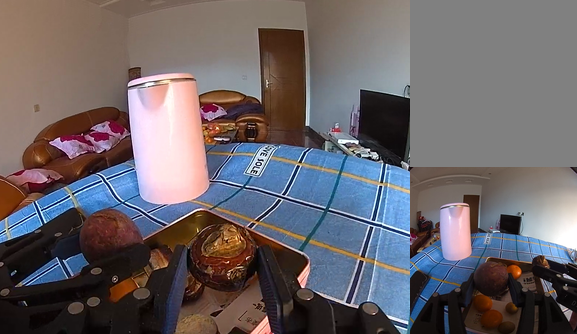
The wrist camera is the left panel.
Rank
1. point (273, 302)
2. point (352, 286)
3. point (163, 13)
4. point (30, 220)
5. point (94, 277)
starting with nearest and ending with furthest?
point (273, 302) < point (94, 277) < point (352, 286) < point (30, 220) < point (163, 13)

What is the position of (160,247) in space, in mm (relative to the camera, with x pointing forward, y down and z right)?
(224, 84, -48)

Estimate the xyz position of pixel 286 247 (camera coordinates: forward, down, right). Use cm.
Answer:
(18.8, 7.3, 7.5)

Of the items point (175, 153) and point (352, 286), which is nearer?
point (352, 286)

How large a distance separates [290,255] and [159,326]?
6.40 inches

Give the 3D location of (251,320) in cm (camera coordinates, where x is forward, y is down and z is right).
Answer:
(15.9, 13.3, 3.9)

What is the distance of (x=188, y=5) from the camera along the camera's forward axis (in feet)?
11.780

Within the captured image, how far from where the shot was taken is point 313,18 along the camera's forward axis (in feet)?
9.645

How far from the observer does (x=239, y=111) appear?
3450mm

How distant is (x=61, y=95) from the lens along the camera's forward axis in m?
2.596

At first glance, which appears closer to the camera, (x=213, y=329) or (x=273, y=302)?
(x=273, y=302)

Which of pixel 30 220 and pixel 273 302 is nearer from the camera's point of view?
pixel 273 302

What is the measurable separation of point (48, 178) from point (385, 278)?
162.9 centimetres

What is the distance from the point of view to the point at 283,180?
37.7cm

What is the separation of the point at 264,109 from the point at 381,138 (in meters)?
2.952

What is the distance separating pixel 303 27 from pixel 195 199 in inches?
178.20

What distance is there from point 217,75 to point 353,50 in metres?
2.570

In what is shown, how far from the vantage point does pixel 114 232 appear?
140mm

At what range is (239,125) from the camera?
317.7 centimetres

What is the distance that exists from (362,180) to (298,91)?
4.225 m

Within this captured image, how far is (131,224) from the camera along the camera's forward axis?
6.04 inches

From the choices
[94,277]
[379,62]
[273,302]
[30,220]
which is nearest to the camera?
[273,302]

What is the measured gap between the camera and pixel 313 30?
10.196 feet
